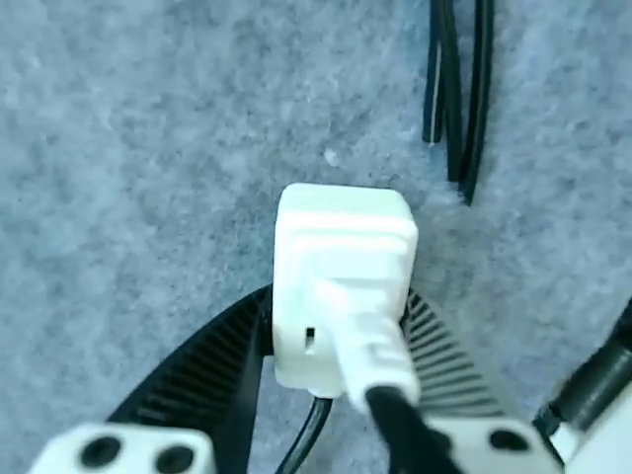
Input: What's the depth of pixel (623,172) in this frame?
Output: Around 11.8 centimeters
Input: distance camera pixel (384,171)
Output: Around 11.6 centimeters
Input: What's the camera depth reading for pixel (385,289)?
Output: Around 10.2 centimeters
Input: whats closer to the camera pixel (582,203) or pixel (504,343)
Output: Pixel (582,203)
